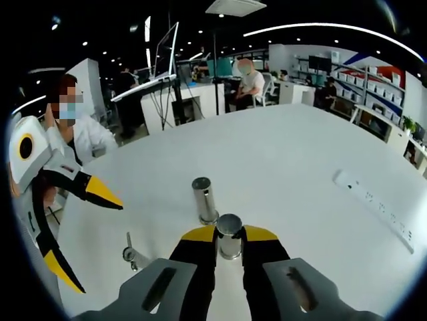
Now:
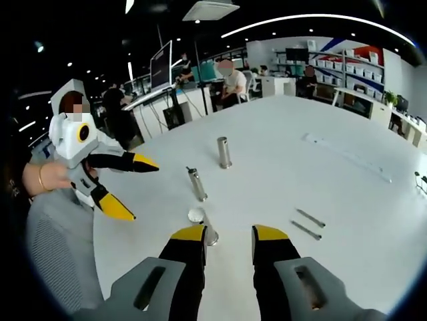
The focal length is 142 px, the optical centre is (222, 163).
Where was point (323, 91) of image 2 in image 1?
[341, 106]
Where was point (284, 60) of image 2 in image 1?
[306, 68]
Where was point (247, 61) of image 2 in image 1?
[267, 64]
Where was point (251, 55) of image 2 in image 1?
[273, 58]
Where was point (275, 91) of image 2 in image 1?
[292, 98]
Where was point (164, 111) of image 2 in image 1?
[172, 103]
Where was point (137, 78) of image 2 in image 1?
[154, 66]
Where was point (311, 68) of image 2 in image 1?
[332, 80]
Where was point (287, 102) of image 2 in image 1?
[311, 115]
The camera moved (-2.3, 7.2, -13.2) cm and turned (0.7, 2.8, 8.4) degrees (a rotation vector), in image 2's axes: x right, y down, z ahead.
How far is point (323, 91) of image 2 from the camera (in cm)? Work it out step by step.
In image 1: (341, 106)
Lens distortion: too large to triangulate
Depth by eye ~ 348.7 cm
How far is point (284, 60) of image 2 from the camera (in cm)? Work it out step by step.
In image 1: (306, 68)
Lens distortion: too large to triangulate
Depth by eye ~ 376.6 cm
